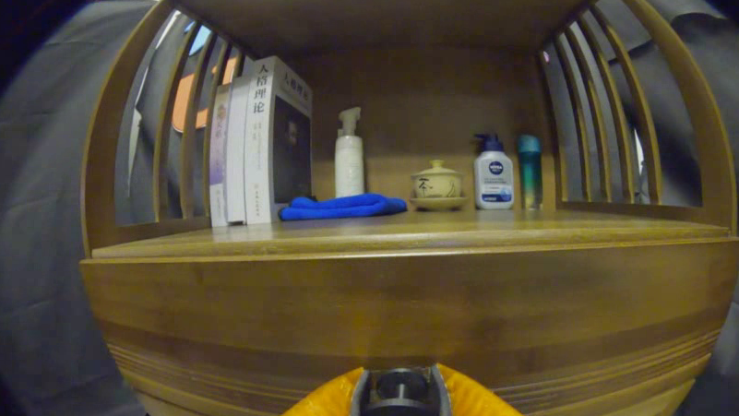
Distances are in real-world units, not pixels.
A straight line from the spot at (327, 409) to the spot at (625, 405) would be 0.205 m long.
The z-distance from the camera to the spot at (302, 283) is 0.135 m.
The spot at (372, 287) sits 0.130 m from the camera.
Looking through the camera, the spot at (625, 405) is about 0.097 m away.
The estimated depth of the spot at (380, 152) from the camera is 0.491 m.
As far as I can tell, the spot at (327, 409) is 0.087 m from the camera.
